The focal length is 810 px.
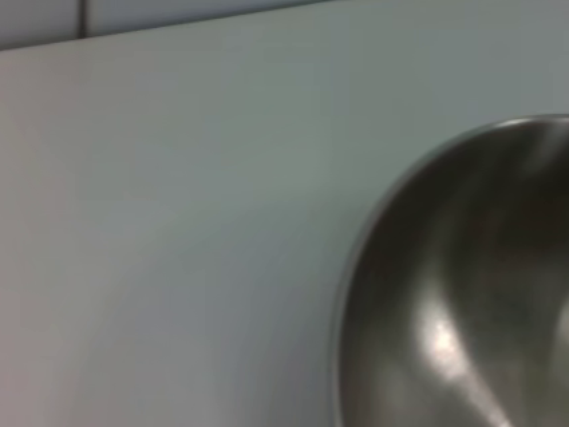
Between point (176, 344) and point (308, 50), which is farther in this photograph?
point (308, 50)

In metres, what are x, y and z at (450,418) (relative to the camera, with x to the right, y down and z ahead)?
(0.068, 0.084, 0.339)

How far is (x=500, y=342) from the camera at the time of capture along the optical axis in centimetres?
35.9

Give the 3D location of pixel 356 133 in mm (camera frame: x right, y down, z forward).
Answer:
(37, -41, 415)

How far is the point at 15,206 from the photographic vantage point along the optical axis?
1.175 feet

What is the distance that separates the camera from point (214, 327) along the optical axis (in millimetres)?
351

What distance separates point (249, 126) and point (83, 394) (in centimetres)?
15.2

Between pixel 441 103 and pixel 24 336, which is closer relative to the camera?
pixel 24 336

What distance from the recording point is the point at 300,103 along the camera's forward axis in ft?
1.37

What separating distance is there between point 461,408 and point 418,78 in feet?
0.60

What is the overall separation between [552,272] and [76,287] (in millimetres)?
209

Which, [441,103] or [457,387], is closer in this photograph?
[457,387]

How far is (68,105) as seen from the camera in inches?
15.34

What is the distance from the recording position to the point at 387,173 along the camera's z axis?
1.330 feet

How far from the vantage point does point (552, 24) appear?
0.48m

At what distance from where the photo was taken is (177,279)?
35.8 centimetres

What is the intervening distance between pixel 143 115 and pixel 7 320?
0.12 meters

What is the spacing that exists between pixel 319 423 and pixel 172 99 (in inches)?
6.76

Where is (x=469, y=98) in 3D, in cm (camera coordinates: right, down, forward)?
(10.0, -6.3, 43.9)

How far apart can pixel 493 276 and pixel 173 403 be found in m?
0.15

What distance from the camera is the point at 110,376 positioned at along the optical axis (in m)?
0.33
